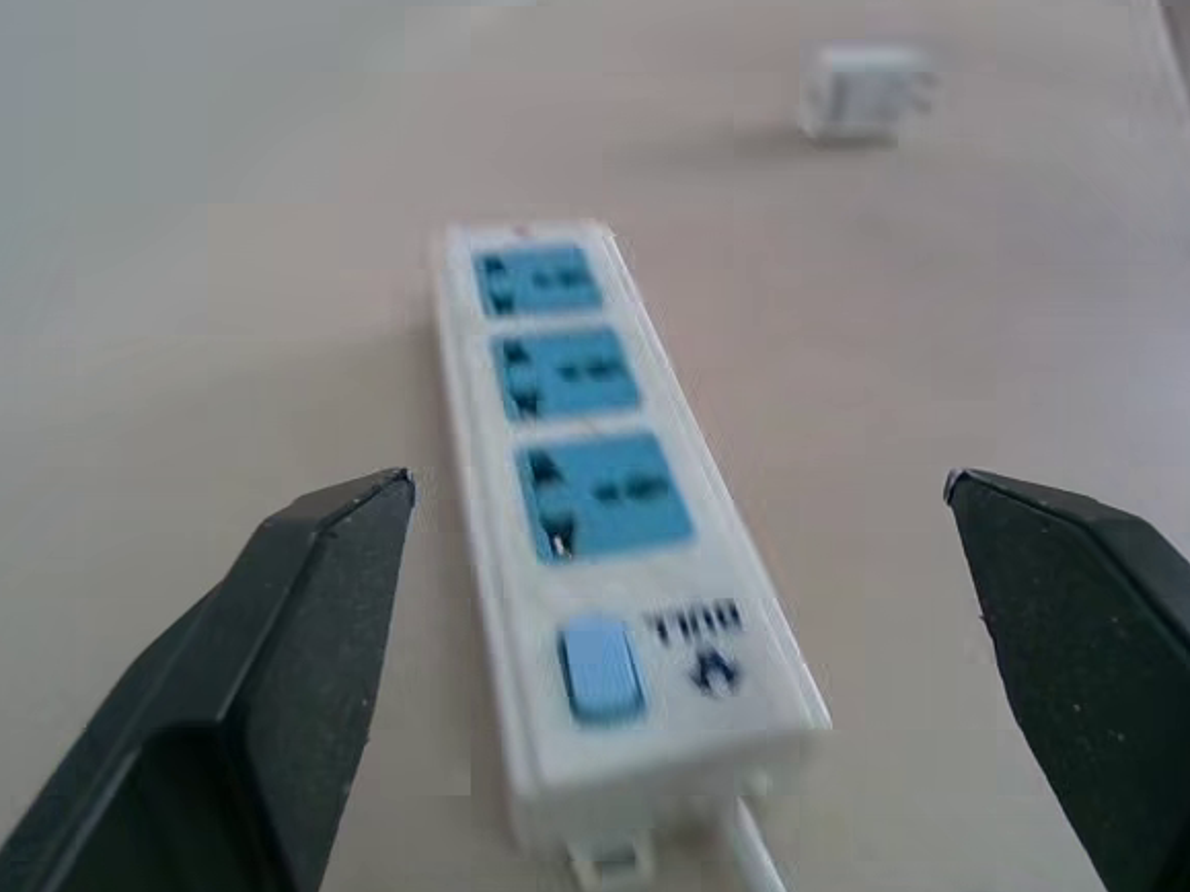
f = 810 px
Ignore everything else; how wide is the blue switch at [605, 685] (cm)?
1.3 cm.

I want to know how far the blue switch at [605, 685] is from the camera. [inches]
5.6 in.

